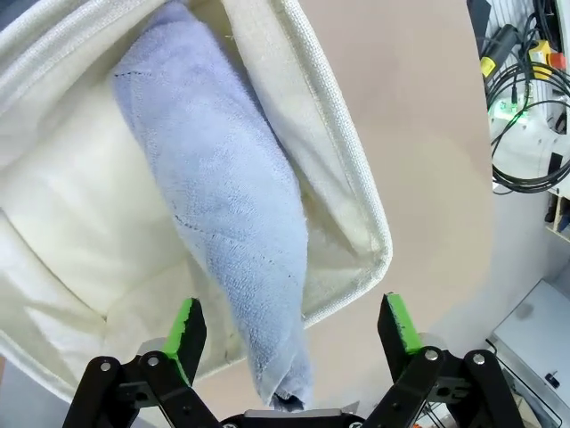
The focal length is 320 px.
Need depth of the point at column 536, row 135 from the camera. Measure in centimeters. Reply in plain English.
The distance from the camera to the point at column 536, row 135 is 45.9 cm.
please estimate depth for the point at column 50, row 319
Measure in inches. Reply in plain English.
The point at column 50, row 319 has a depth from the camera of 9.0 in.
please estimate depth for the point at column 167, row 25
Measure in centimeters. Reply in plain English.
The point at column 167, row 25 has a depth from the camera of 17.4 cm.
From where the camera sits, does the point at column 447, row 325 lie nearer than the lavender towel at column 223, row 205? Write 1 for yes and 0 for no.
0
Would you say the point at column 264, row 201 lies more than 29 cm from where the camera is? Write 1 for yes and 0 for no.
0
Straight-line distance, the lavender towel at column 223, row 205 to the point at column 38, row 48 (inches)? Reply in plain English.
Straight-line distance, the lavender towel at column 223, row 205 to the point at column 38, row 48: 4.7 in.
